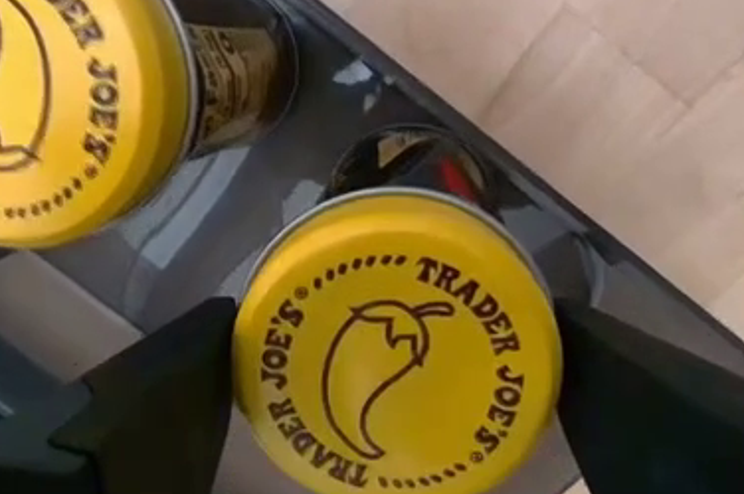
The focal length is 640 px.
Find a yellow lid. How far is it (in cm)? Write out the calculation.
Pixel: (398, 334)
Opposite edges: (234, 350), (558, 350)
Size in the image = 558 - 234 = 324 px
Physical size ≈ 4.6 cm
Depth = focal length * physical size / size in the image = 640 * 4.6 / 324 = 9.1 cm
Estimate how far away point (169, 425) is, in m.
0.07
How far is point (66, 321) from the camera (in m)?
0.22
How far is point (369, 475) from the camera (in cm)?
9.4
